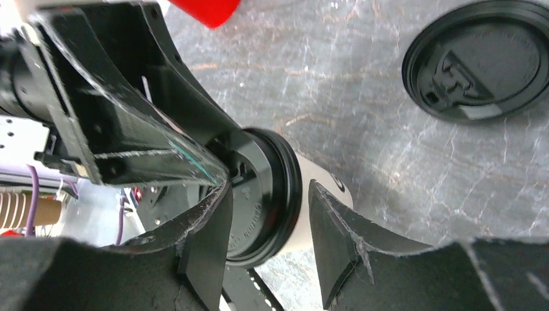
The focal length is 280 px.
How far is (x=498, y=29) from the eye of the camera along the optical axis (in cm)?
19.8

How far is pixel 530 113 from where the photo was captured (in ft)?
0.591

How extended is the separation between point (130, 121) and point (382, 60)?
8.53 inches

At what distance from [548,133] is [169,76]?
24.8 centimetres

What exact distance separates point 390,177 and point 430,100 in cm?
6.7

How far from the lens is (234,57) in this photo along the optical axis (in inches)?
16.05

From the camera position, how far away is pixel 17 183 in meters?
0.653

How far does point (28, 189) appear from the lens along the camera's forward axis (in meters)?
0.684

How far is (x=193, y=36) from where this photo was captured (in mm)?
504

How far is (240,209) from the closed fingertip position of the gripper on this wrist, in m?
0.023

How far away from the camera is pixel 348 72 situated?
276 millimetres

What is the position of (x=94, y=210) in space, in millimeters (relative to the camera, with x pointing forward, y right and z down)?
(622, -399, 122)

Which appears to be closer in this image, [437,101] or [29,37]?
[29,37]

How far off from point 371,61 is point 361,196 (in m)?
0.127

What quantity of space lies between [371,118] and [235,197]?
0.151m

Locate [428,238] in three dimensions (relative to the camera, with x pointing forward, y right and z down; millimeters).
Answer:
(202, 113, 60)

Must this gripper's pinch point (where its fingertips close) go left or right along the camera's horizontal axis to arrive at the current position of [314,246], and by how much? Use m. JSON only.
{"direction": "right", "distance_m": 0.020}

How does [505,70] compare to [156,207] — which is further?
[156,207]

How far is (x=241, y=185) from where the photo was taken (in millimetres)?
165

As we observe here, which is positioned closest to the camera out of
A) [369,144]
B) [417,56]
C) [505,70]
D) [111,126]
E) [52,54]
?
[52,54]

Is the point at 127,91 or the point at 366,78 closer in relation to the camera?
the point at 127,91

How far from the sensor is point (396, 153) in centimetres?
23.0

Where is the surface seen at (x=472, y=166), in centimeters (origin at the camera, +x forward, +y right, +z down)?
(19.4, 13.9, 0.7)

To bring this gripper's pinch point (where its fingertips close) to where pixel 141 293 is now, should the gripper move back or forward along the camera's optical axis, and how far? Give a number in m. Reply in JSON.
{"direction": "back", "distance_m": 0.096}

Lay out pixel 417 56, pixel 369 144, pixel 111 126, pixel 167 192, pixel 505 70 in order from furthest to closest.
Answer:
pixel 167 192
pixel 369 144
pixel 417 56
pixel 505 70
pixel 111 126

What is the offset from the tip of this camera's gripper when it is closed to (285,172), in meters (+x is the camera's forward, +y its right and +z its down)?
(0.005, 0.008, -0.008)

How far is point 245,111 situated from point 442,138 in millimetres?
229
